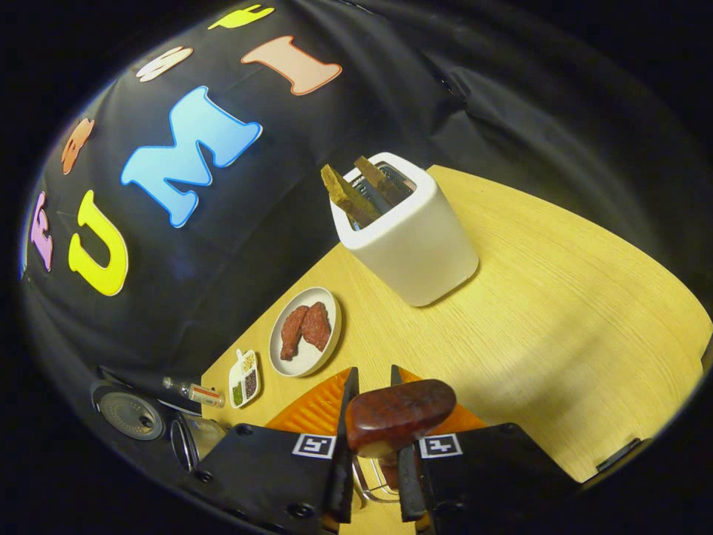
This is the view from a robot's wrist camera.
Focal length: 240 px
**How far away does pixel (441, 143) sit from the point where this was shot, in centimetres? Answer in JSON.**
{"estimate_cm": 60}

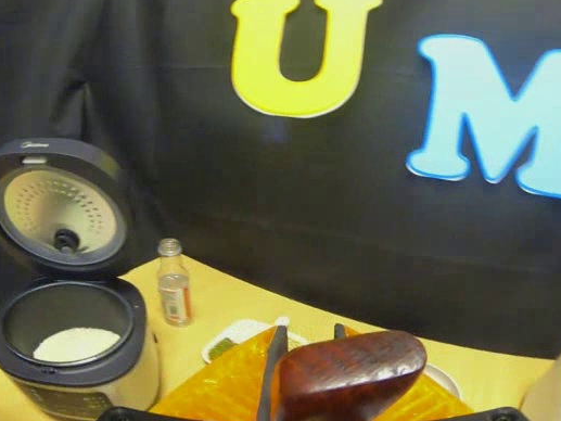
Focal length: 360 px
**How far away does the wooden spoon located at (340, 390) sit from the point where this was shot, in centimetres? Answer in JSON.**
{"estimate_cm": 6}

